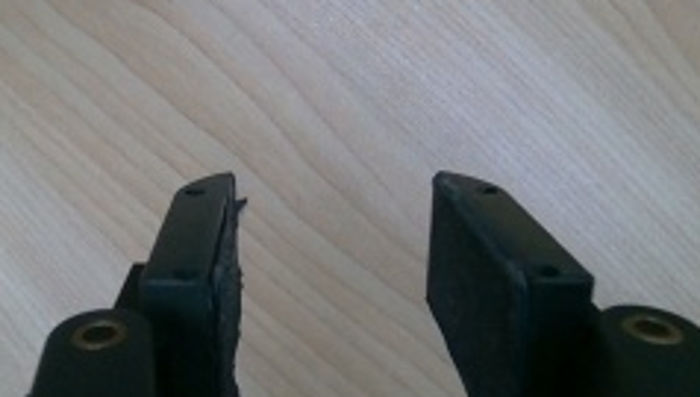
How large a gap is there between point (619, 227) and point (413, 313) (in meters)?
0.068

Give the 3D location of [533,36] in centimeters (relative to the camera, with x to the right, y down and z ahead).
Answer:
(5.7, -5.1, 20.7)

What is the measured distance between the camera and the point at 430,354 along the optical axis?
0.626 ft

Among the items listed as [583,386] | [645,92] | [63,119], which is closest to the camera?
[583,386]

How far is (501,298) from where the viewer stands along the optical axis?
79mm

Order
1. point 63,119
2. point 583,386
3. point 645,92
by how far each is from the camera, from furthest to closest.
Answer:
point 645,92, point 63,119, point 583,386

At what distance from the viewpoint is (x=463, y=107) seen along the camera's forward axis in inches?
7.92

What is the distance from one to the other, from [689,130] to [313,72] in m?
0.118

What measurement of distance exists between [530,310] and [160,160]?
13.9 cm

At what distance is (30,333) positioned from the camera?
17.7 cm

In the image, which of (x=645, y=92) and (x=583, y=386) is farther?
(x=645, y=92)

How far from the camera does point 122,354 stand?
6.4 cm

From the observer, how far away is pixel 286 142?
0.633 ft

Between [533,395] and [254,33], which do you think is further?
[254,33]

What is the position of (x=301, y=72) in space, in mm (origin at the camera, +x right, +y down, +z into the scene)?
(-15, -39, 196)

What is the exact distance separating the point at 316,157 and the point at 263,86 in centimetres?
2.7

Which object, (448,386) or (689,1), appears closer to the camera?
(448,386)

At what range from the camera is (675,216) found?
205 mm

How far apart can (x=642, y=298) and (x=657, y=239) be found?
0.060ft

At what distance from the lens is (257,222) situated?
0.189 meters

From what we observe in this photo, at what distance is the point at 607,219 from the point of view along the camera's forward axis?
0.664ft

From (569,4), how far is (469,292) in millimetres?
151

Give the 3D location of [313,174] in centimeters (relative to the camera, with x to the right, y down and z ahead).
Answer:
(-1.2, -0.7, 19.3)
